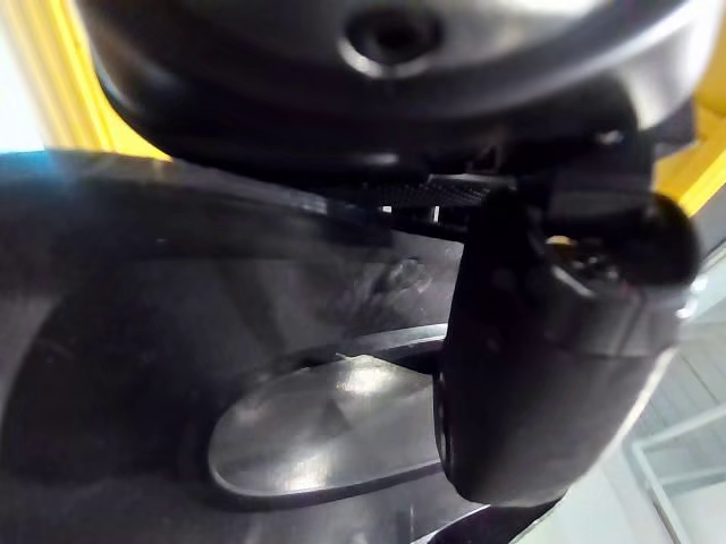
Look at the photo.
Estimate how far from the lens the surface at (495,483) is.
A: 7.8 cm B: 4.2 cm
A: 7.8 cm
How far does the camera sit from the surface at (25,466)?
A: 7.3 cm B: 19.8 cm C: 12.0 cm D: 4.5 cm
A: 7.3 cm
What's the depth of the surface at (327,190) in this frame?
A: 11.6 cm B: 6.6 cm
B: 6.6 cm
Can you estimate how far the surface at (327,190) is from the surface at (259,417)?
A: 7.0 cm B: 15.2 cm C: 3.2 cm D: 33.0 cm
A: 7.0 cm
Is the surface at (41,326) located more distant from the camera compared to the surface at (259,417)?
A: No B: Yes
A: No
